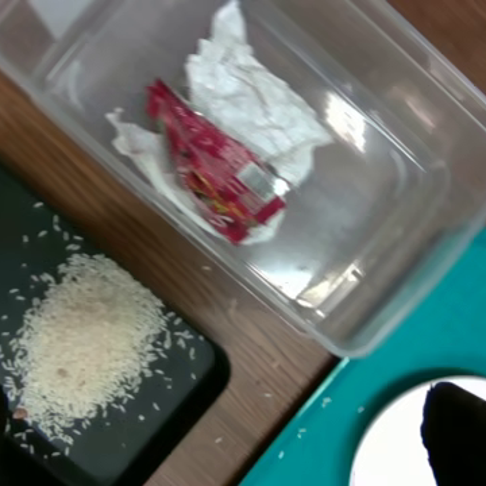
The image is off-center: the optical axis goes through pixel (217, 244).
Prompt: vector from the fingertips to the red wrapper, camera axes (x right, y down, z forward), in cm?
Response: (0.7, -8.4, 23.2)

